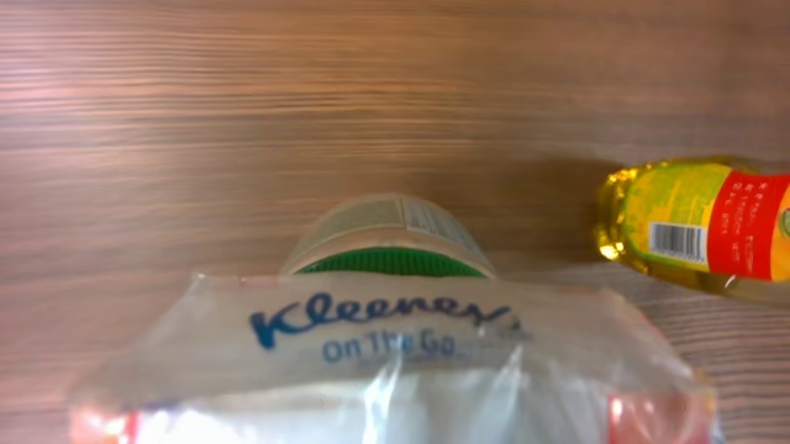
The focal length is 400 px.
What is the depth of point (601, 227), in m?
0.24
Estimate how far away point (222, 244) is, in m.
0.21
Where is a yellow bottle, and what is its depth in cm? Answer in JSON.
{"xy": [693, 226], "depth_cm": 17.7}
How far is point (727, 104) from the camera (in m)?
0.25
